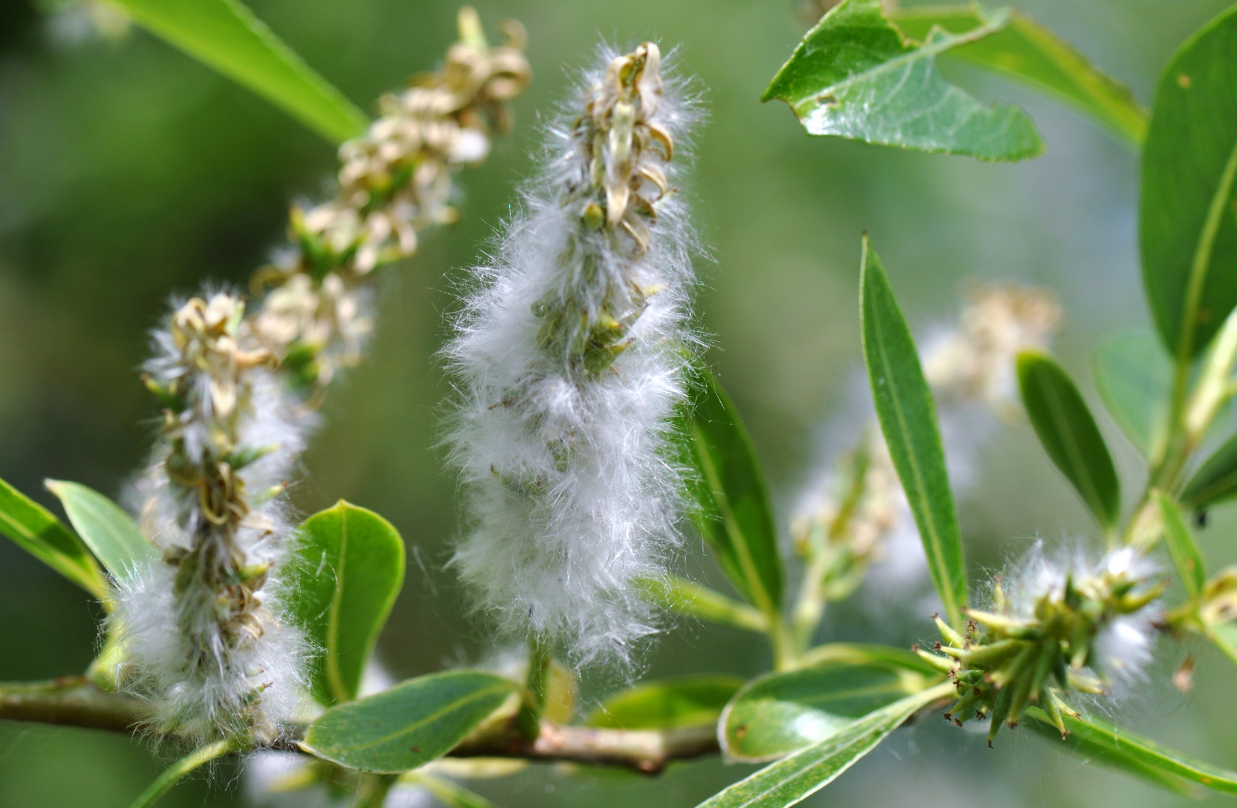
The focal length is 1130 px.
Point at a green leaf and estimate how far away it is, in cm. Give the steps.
Pixel: (912, 429)
Opposite edges: (864, 239), (960, 625)
Size in the image = √((960 - 864)² + (625 - 239)²) = 398 px
Real size ≈ 3.0 cm
Depth = focal length · real size / size in the image = 1130 · 3.0 / 398 = 8.5 cm
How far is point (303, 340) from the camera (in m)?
0.101
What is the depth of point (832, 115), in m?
0.076
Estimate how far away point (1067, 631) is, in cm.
6.5
